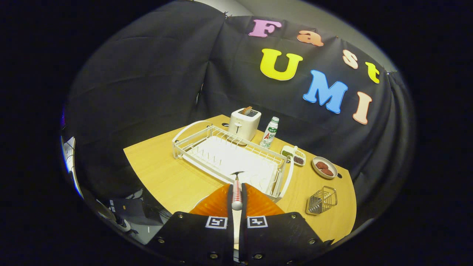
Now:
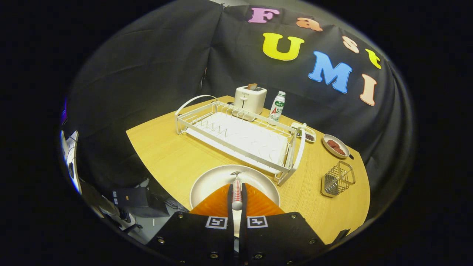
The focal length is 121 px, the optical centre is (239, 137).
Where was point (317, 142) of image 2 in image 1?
[307, 165]
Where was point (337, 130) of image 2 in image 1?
[327, 150]
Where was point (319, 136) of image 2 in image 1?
[309, 158]
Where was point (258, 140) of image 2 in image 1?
[249, 166]
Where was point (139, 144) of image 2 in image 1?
[138, 165]
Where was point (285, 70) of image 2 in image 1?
[280, 90]
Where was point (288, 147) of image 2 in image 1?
[277, 173]
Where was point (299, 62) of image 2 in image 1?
[295, 82]
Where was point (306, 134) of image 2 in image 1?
[297, 158]
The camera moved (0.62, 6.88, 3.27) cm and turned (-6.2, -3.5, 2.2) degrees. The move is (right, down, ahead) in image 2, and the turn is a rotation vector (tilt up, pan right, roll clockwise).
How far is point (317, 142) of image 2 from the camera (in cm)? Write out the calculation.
Match in image 1: (307, 165)
Lens distortion: too large to triangulate
Depth ≈ 56.7 cm
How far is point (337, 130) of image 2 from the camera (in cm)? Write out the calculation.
Match in image 1: (327, 150)
Lens distortion: too large to triangulate
Depth ≈ 74.8 cm
